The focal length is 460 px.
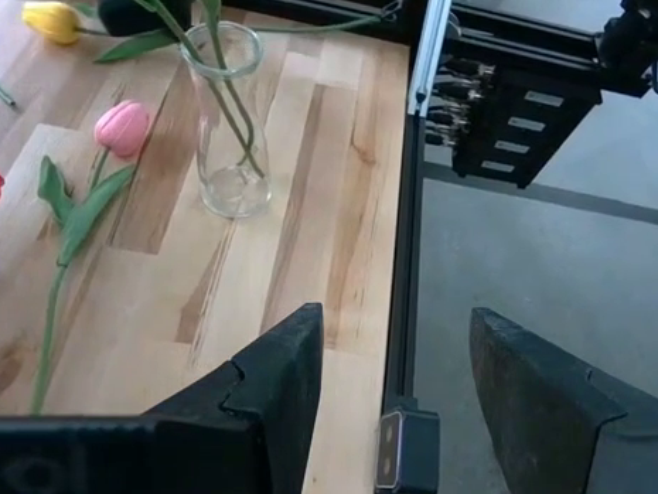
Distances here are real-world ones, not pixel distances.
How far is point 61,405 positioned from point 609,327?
4.698 ft

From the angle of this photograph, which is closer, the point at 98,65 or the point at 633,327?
the point at 98,65

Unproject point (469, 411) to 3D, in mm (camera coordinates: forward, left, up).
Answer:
(1156, -363, -424)

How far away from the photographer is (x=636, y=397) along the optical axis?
62 mm

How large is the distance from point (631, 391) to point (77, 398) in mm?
326

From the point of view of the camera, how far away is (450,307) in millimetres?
1288

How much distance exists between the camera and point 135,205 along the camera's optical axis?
37.6cm

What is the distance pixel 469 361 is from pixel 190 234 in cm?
103.2

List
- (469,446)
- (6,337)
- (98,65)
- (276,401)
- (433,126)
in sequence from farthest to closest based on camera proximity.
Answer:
(469,446), (433,126), (98,65), (6,337), (276,401)

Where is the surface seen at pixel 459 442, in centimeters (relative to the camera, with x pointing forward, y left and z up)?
(111.8, -32.7, -48.8)

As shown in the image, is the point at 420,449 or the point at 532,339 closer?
the point at 532,339

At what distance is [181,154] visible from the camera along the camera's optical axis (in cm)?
40.5

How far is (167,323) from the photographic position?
1.097ft

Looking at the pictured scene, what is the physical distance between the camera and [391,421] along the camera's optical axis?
0.280 m

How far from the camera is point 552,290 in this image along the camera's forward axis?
1.349 metres

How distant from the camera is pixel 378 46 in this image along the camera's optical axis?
1.649 feet

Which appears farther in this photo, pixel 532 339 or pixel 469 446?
pixel 469 446

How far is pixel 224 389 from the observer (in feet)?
0.218

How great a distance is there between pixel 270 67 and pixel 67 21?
0.188 m

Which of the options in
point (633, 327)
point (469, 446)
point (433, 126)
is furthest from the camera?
point (633, 327)

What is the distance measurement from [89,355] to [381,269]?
0.218m

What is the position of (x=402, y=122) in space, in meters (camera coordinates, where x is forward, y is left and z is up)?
(0.453, -0.074, 0.124)

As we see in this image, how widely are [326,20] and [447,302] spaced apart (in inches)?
37.70
